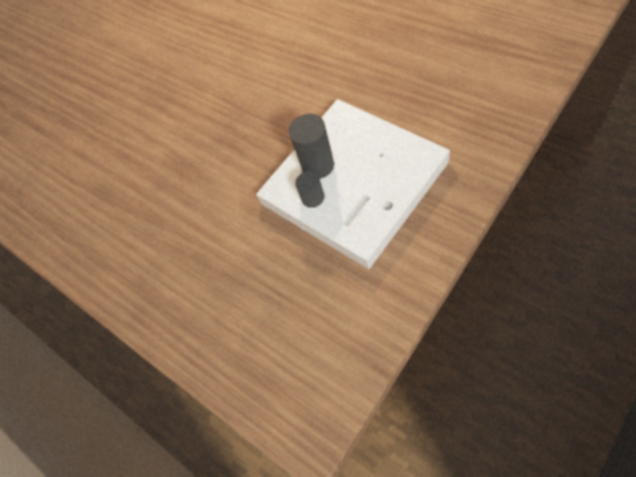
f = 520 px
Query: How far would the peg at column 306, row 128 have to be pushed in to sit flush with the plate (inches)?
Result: ~2.7 inches.
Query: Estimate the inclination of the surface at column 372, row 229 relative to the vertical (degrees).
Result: ~90°.
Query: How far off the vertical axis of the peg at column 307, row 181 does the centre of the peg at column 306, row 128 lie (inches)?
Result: ~1.8 inches.
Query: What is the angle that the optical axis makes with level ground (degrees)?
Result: ~61°.
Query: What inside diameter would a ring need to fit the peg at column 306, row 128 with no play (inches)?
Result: ~1.6 inches.
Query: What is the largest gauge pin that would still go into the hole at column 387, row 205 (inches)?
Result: ~0.5 inches.
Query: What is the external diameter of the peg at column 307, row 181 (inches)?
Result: ~1.1 inches.
